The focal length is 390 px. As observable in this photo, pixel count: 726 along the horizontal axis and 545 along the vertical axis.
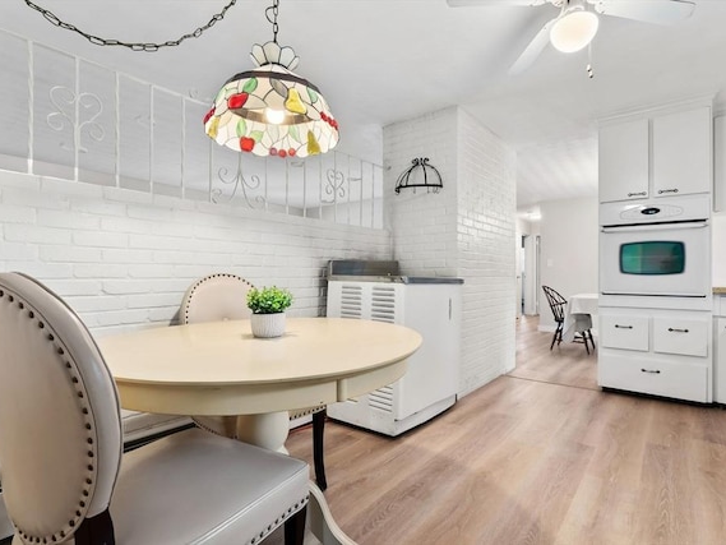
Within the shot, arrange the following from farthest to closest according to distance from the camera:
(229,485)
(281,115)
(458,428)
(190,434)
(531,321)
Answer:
(531,321), (458,428), (281,115), (190,434), (229,485)

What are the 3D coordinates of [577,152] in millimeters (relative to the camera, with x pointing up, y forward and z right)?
(1366, 4329, 2444)

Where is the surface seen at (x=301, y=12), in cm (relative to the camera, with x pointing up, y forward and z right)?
(134, 200, -31)

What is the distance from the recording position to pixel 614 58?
2392mm

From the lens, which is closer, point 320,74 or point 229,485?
point 229,485

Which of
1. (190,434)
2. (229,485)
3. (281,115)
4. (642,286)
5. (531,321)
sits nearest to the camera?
(229,485)

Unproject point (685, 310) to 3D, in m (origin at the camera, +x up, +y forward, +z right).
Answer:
(-0.29, 2.89, 2.48)

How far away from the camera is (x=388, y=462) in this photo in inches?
79.5

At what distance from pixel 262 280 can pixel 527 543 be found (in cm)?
188

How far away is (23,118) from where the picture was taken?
3.55 meters

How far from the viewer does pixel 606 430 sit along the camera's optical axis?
2399 mm

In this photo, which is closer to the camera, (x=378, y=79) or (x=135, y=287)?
(x=135, y=287)

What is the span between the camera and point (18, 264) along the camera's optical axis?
156 centimetres

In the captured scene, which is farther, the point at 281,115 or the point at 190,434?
the point at 281,115

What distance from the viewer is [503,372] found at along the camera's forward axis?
3.79 m

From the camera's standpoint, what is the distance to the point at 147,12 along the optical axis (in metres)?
2.00

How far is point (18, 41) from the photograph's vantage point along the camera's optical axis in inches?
94.6

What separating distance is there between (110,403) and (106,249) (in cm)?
137

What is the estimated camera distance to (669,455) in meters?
2.06

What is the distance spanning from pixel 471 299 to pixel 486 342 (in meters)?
0.51

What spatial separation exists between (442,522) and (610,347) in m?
2.44

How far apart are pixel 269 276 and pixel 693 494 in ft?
7.96

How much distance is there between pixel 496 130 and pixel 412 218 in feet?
4.04
